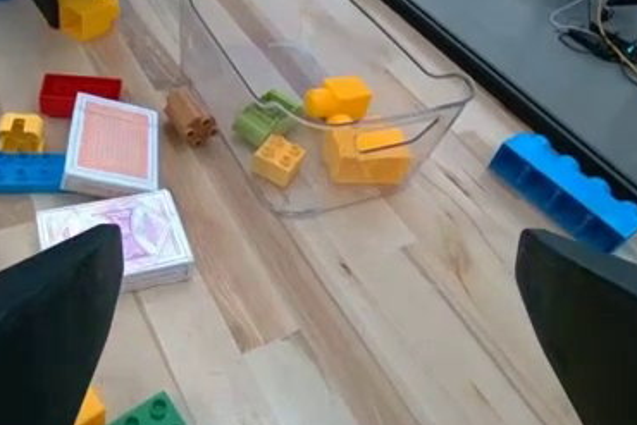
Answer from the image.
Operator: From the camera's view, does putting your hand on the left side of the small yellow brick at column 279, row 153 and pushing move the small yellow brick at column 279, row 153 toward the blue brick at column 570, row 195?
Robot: Yes
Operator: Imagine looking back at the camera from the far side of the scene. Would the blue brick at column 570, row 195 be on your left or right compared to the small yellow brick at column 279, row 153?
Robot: Left
